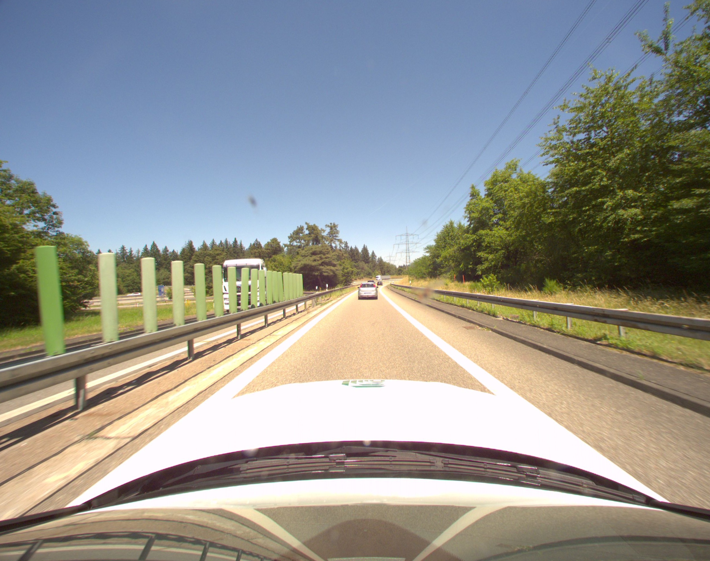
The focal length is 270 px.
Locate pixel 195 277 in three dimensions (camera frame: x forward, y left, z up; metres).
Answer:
(5.61, 3.46, 0.02)

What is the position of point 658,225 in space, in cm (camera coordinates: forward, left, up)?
(998, -1121, 198)

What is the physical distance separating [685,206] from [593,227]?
660 centimetres

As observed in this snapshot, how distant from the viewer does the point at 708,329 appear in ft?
12.3

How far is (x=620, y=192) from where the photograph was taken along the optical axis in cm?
1085

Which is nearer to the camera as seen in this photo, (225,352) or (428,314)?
(225,352)

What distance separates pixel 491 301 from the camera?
10030 millimetres

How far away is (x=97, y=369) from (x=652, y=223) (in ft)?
54.5

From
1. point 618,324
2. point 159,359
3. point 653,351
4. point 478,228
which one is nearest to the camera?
point 653,351

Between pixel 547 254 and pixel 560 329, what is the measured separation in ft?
39.2

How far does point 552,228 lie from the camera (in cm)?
1701

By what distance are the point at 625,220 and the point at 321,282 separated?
4316 cm

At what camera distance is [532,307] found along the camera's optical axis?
24.9 ft

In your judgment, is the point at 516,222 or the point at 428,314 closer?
the point at 428,314

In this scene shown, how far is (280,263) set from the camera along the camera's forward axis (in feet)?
171

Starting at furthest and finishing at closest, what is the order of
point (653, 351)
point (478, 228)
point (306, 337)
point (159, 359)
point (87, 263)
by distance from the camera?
point (87, 263)
point (478, 228)
point (306, 337)
point (159, 359)
point (653, 351)

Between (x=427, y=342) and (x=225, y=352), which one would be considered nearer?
(x=225, y=352)

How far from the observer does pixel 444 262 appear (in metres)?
40.5

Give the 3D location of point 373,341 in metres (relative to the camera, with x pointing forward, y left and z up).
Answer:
(6.65, -0.34, -1.56)

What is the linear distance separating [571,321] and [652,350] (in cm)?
247

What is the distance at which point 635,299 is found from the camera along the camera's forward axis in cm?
965

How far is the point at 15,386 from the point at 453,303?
48.1 feet

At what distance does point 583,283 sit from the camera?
13745mm
